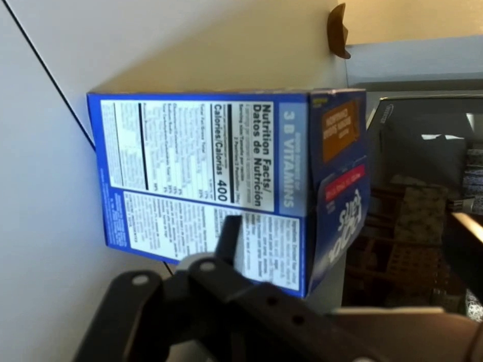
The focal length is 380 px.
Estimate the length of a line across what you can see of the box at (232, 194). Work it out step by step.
Actual span ≈ 15.7 cm
Edge pixels: (102, 196), (368, 192)
Apparent span = √((368 − 102)² + (196 − 192)²) = 266 px
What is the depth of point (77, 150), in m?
0.212
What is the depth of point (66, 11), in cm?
19.9
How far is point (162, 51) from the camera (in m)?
0.259
